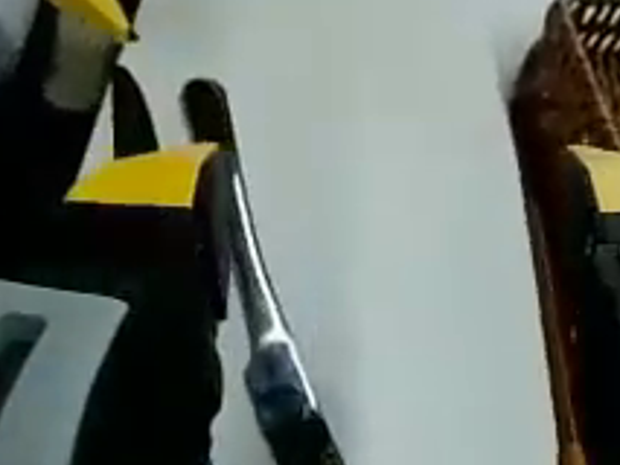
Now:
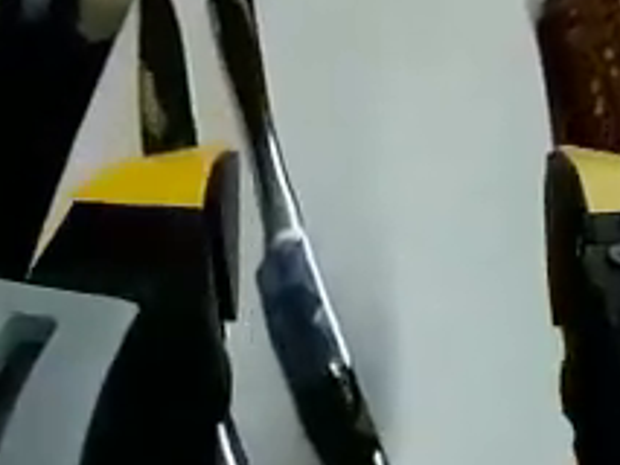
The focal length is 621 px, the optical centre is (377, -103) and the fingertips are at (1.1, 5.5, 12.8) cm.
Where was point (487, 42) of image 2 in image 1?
[457, 119]
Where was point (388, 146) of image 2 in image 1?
[364, 239]
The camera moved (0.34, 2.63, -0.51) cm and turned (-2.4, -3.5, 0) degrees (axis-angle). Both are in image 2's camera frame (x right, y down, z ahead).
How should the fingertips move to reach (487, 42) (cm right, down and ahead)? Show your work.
In image 1: (457, 119)
Lens distortion: too large to triangulate
Depth by eye ≈ 26.9 cm
Right of the camera ≈ 4.9 cm
Down from the camera ≈ 6.5 cm
Offset = (right, down, depth) − fingertips = (4.9, 6.5, 26.9) − (1.1, 5.5, 12.8) = (3.8, 1.0, 14.1) cm
If I closed now, would that point be between the fingertips? no
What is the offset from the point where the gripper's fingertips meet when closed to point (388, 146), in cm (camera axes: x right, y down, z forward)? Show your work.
In image 1: (364, 239)
Lens distortion: too large to triangulate
Depth by eye ≈ 21.0 cm
Right of the camera ≈ 0.4 cm
Down from the camera ≈ 9.0 cm
Offset = (right, down, depth) − fingertips = (0.4, 9.0, 21.0) − (1.1, 5.5, 12.8) = (-0.7, 3.5, 8.2) cm
If I closed now, would that point be between the fingertips? no
